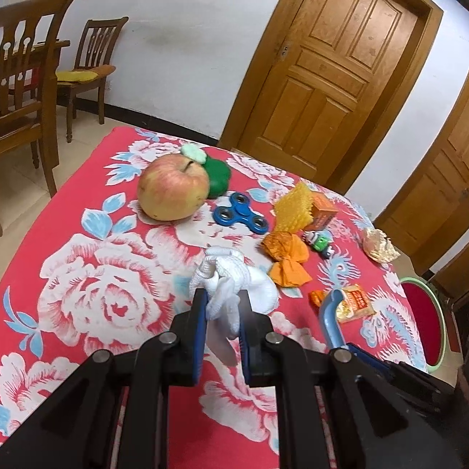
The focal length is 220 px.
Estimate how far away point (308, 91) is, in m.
1.253
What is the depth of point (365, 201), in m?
1.400
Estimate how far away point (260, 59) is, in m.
1.021
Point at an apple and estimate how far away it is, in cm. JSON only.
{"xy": [173, 184], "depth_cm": 19.4}
